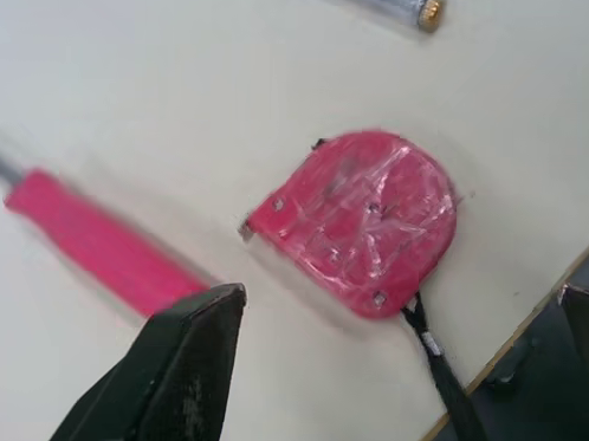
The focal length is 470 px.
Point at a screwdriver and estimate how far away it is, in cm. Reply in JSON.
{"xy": [99, 245], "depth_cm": 15.4}
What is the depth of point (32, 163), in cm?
17.8
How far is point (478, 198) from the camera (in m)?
0.171
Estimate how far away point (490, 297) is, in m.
0.162
